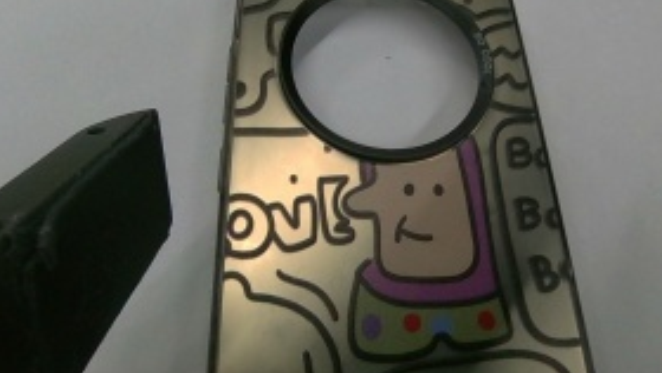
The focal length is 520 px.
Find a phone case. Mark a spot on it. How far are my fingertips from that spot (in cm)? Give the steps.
Where the fingertips would meet: pixel (412, 129), depth ~ 11.2 cm
Phone case: pixel (396, 298), depth ~ 10.8 cm
Ahead = object depth - fingertip depth = 10.8 - 11.2 = -0.4 cm
Right of the fingertips ~ -0.4 cm
Down from the fingertips ~ 3.6 cm
Distance = sqrt(ahead**2 + right**2 + down**2) = sqrt((-0.4)**2 + (-0.4)**2 + 3.6**2) = 3.6 cm
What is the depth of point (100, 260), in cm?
7.0
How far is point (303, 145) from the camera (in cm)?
12.1
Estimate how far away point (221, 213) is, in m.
0.11
